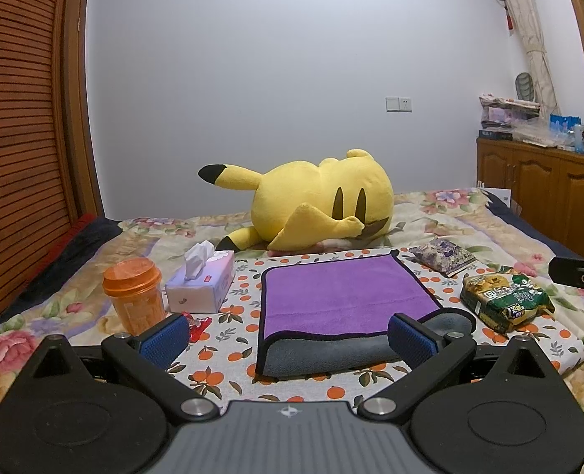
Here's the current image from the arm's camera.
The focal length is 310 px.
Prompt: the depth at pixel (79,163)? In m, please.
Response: 1.55 metres

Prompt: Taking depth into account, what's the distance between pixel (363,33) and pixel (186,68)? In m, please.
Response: 1.11 metres

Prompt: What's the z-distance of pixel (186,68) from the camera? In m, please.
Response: 1.61 metres

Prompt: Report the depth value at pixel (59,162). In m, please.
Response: 0.76 metres

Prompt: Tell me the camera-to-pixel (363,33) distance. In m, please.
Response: 1.58 metres

